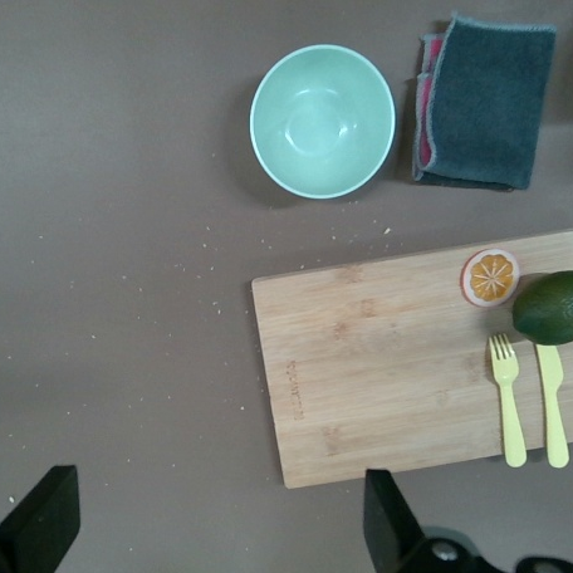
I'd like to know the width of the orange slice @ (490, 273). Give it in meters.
Approx. 0.057 m.

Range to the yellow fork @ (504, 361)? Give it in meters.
Approx. 0.493 m.

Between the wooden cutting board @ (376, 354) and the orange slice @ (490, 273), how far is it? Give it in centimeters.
Approx. 13.7 cm.

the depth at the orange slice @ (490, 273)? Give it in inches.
Approx. 18.7 in.

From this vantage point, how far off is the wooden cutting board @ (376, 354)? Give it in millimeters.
Approx. 497 mm.

